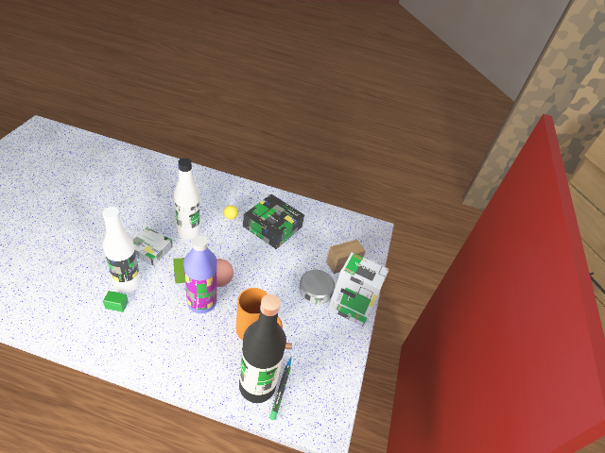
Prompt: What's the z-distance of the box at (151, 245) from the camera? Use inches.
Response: Approximately 42.4 inches

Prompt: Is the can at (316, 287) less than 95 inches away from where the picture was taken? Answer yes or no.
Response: Yes

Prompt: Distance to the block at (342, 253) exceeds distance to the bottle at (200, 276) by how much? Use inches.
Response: Approximately 8.0 inches

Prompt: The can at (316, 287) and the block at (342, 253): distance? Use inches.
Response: Approximately 4.6 inches

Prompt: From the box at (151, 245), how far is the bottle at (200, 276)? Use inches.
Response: Approximately 9.6 inches

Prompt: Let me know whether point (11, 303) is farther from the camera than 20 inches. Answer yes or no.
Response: Yes

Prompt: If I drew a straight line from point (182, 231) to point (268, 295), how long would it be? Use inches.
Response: Approximately 20.0 inches

